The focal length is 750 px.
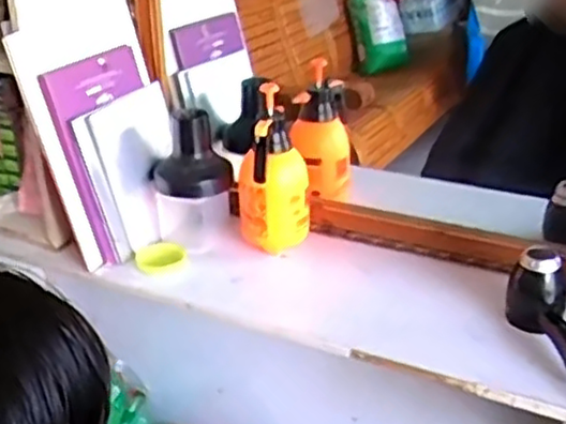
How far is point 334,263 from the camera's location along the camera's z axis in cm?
136.1

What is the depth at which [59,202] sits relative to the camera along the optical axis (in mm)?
1351

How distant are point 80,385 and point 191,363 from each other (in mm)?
1435

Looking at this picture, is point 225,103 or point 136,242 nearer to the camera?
point 136,242

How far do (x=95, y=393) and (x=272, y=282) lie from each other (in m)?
0.951

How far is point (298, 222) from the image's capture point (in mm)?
1356

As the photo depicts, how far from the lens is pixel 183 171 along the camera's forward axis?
55.57 inches

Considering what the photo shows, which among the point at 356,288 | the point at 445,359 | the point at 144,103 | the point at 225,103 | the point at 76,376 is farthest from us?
the point at 225,103

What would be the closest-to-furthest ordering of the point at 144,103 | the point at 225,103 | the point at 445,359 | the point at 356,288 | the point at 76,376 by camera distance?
the point at 76,376 → the point at 445,359 → the point at 356,288 → the point at 144,103 → the point at 225,103

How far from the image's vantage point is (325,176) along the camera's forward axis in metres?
1.534

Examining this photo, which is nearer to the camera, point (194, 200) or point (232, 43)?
point (194, 200)

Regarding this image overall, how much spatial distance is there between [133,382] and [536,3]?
159.8cm

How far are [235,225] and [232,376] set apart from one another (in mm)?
429

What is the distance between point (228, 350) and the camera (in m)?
1.717

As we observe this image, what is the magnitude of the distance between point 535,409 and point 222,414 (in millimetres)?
947

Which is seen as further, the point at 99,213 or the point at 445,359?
the point at 99,213

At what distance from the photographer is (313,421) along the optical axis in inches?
67.01

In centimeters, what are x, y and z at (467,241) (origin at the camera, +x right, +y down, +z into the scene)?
(32.5, 5.2, 132.9)

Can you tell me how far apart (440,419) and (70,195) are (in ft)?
2.766

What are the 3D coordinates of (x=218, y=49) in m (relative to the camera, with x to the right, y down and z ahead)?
(-0.143, -0.359, 1.661)

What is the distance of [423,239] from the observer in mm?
1371

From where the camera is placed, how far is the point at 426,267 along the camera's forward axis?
1.319 metres

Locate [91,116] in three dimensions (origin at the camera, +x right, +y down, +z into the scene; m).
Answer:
(-0.346, -0.174, 1.355)
